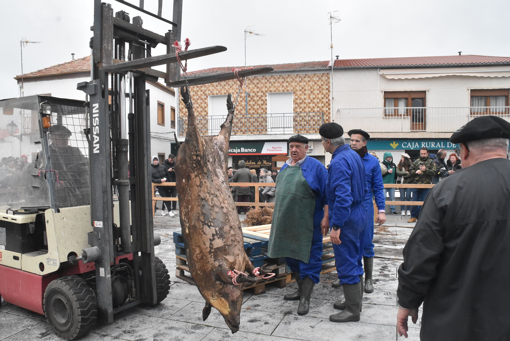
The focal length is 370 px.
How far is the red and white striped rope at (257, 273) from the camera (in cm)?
274.8
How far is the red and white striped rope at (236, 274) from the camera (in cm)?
261.7
